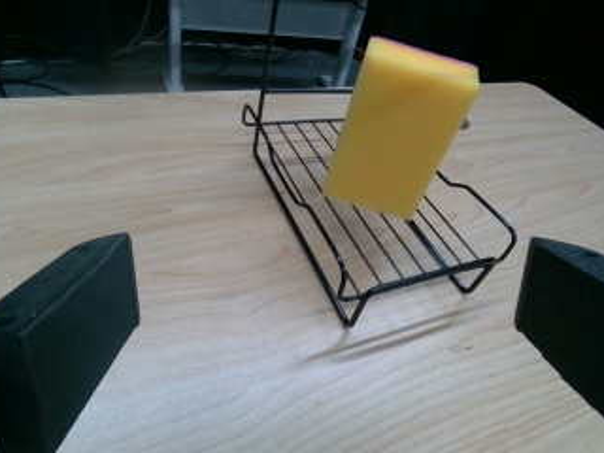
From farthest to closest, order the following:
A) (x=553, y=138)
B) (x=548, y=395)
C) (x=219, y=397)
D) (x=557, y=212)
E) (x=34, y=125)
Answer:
(x=553, y=138) > (x=557, y=212) > (x=34, y=125) > (x=548, y=395) > (x=219, y=397)

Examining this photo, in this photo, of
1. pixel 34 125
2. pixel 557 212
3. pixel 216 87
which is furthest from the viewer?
pixel 216 87

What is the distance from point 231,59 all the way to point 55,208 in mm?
1888

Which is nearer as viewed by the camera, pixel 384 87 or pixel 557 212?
pixel 384 87

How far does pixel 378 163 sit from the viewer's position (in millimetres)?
279

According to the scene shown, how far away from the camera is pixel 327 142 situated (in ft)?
1.393

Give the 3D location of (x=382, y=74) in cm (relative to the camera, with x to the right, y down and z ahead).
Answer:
(4.6, -8.8, 23.9)

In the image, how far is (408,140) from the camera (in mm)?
265

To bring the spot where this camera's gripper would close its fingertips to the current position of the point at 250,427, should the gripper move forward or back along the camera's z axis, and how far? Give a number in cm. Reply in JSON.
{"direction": "forward", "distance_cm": 10.4}

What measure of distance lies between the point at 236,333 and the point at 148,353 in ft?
0.175

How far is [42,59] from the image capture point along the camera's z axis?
5.146 feet

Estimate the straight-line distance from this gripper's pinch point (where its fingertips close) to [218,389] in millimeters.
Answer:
151

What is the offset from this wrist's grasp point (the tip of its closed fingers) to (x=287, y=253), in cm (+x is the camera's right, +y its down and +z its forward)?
(-1.6, 1.3, 19.6)

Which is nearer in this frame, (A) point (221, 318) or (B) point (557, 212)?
(A) point (221, 318)

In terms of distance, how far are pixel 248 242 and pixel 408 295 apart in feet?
0.412

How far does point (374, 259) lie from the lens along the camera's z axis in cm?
32.5

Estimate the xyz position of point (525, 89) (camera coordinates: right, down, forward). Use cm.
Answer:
(35.2, -21.6, 65.7)

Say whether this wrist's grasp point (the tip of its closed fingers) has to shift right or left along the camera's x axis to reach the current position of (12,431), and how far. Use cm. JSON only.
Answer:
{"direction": "left", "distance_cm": 4.8}

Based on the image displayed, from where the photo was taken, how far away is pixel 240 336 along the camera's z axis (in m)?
0.253

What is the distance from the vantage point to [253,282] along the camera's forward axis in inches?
11.19

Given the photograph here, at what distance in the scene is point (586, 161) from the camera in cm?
52.4

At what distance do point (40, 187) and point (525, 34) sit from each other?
4.345 feet

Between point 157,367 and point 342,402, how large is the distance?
0.108 meters

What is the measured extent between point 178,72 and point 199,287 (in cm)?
147.2

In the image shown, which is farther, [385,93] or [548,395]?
[548,395]

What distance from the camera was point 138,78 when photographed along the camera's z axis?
5.311ft

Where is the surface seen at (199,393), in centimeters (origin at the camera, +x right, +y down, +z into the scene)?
(-5.7, 9.2, 22.4)
